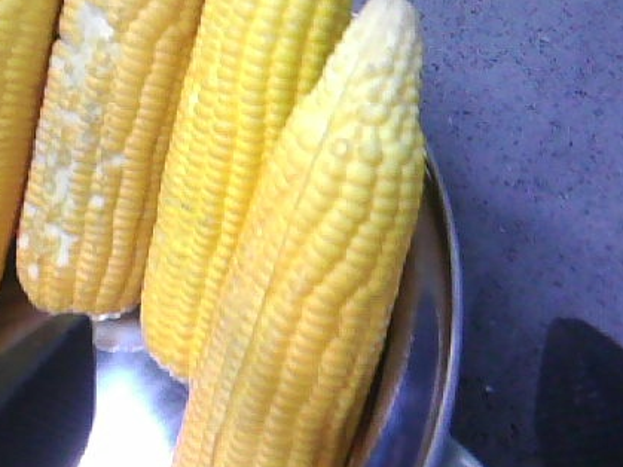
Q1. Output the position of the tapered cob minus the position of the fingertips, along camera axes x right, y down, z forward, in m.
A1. (-0.012, -0.079, 0.079)

